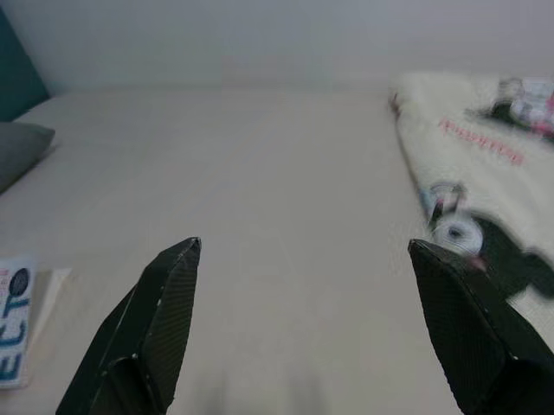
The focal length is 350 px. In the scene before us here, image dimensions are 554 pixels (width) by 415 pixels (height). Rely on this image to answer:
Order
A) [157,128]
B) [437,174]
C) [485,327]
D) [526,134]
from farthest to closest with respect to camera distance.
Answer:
[157,128] > [526,134] > [437,174] > [485,327]

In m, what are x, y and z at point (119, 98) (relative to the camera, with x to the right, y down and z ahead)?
(-0.415, -0.283, 0.924)

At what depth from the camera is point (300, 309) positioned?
1.301ft

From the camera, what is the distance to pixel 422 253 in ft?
0.337

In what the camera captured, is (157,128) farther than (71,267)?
Yes

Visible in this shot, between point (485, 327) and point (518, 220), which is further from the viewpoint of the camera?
point (518, 220)

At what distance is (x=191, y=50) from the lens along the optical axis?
89.6cm

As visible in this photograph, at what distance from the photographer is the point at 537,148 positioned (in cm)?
58.9

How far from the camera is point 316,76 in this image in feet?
2.918

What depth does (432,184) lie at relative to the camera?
1.671 ft

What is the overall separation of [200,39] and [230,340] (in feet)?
2.487

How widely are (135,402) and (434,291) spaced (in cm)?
7.5

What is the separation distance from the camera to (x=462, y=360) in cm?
7.9

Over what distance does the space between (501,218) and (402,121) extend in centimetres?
29.2

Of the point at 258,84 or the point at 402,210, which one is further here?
the point at 258,84

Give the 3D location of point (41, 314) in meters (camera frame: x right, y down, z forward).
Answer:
(-0.276, 0.127, 0.416)

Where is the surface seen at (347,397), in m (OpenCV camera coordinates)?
(0.064, 0.176, 0.326)

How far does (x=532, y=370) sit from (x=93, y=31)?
3.579 feet

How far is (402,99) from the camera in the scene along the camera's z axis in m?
0.721

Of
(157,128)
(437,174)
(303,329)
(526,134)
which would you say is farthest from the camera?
(157,128)

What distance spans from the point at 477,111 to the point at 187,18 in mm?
675

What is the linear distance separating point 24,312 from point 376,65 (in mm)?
831

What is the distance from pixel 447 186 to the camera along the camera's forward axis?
0.493 meters
